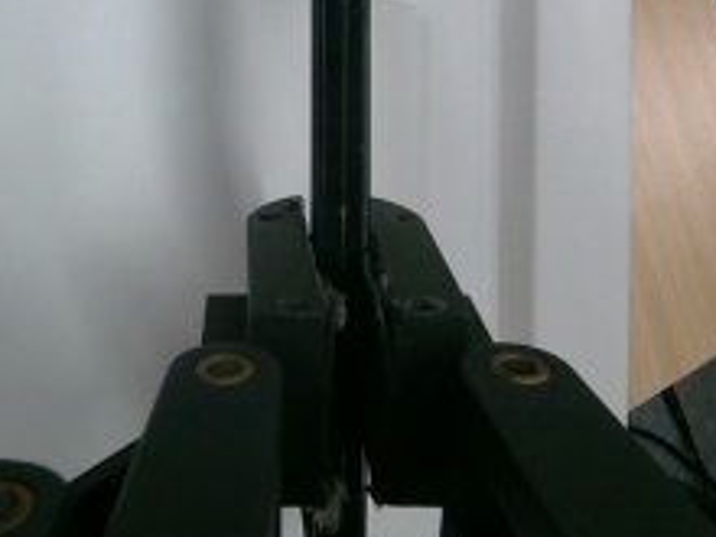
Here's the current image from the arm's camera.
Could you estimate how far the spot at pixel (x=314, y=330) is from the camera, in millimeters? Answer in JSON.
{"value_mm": 81}
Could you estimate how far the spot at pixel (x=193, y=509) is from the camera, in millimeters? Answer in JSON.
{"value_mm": 55}
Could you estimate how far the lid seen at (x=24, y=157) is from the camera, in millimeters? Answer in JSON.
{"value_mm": 152}
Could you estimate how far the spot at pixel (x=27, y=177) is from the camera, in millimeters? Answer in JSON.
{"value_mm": 153}
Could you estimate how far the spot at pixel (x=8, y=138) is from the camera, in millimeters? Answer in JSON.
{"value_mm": 150}
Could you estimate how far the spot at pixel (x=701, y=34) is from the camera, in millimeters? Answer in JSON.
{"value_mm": 396}
